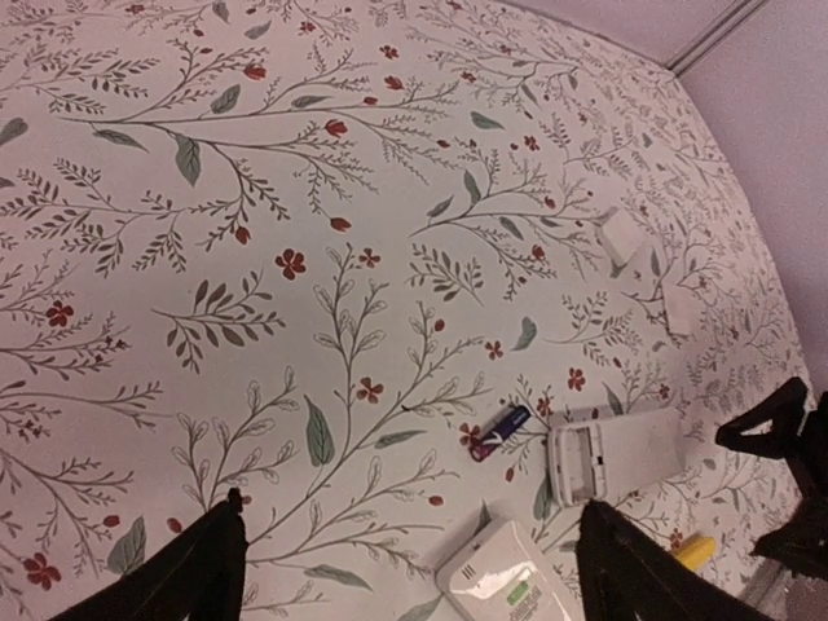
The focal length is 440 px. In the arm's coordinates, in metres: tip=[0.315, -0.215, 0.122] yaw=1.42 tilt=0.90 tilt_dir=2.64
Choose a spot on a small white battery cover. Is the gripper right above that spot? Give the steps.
Small white battery cover: at (619, 233)
Going straight down, the gripper lands at: (313, 499)
Error right in the image ≈ 0.236 m
Error up in the image ≈ 0.200 m
Image right, in the arm's axes = (cos(yaw), sin(yaw)) = (cos(1.42), sin(1.42)) = (0.150, 0.989)
Image up, in the arm's axes = (-sin(yaw), cos(yaw)) = (-0.989, 0.150)
Move = error right × image right + error up × image up = 0.236 × (0.150, 0.989) + 0.200 × (-0.989, 0.150) = (-0.162, 0.263) m
Goal = tip + move = (0.315, -0.215) + (-0.162, 0.263) = (0.153, 0.048) m
Distance to move = √((-0.162)² + 0.263²) = 0.309 m
Lined up (within 0.02 m)? 0.309 ≥ 0.02, so no
